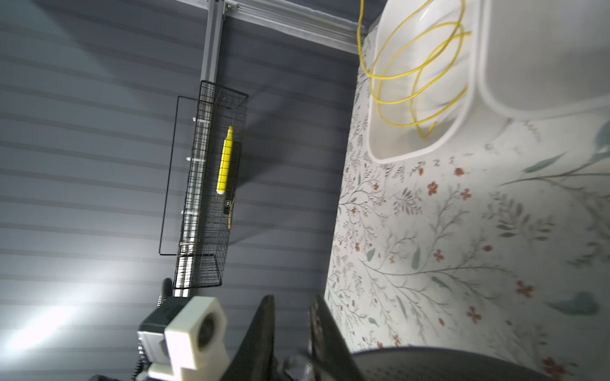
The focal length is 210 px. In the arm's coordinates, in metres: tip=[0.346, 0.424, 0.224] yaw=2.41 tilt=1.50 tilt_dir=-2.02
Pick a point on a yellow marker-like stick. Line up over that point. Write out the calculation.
Yellow marker-like stick: at (225, 159)
Spot straight below the gripper: right of the image
Offset right in the image ≈ -0.170 m
Offset up in the image ≈ 0.295 m
Image right, in the arm's axes = (cos(yaw), sin(yaw)) = (cos(2.41), sin(2.41)) = (-0.744, 0.668)
Image up, in the arm's axes = (-sin(yaw), cos(yaw)) = (-0.668, -0.744)
Move = offset right * image right + offset up * image up = -0.170 * (-0.744, 0.668) + 0.295 * (-0.668, -0.744) = (-0.071, -0.333) m
Target = tip + move = (0.346, 0.424) + (-0.071, -0.333) = (0.275, 0.091) m
Length of the move = sqrt((-0.071)^2 + (-0.333)^2) = 0.340 m
Lined up already (within 0.02 m)? 0.340 >= 0.02, so no
